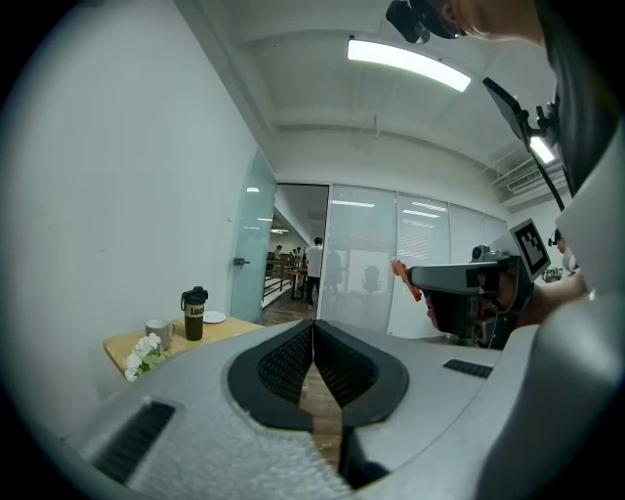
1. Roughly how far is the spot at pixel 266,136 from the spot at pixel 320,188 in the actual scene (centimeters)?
It's about 137.4 cm.
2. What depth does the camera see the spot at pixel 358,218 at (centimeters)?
Roughly 219.7 cm.
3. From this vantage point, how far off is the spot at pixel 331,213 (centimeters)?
Close to 222.8 cm.
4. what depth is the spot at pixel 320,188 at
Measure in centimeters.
Its depth is about 257.2 cm.
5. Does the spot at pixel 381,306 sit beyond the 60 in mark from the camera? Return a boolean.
True
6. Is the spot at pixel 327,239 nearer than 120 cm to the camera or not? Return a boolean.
False
